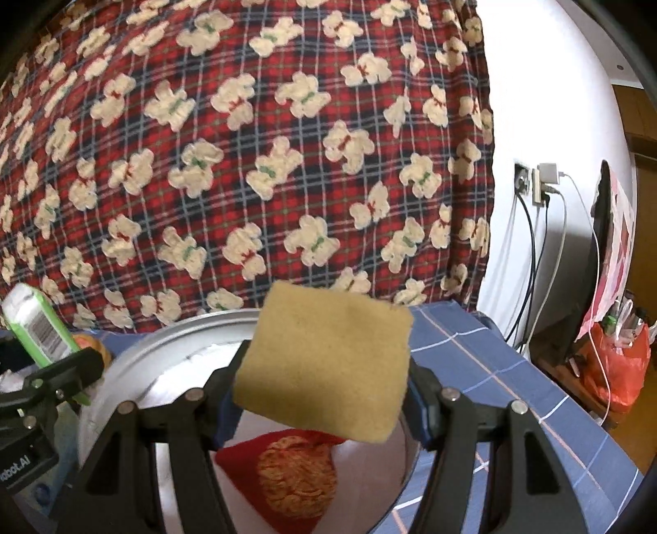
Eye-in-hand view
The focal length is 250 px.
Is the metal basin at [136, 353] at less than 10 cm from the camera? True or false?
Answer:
false
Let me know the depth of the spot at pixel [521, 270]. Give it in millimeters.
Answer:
498 mm
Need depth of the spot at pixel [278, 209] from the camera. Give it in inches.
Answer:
13.1 in
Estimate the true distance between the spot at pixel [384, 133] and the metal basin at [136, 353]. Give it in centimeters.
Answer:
41.0 cm
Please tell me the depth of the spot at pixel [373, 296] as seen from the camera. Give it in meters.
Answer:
0.419 m
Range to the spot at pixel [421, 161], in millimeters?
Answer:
349 mm
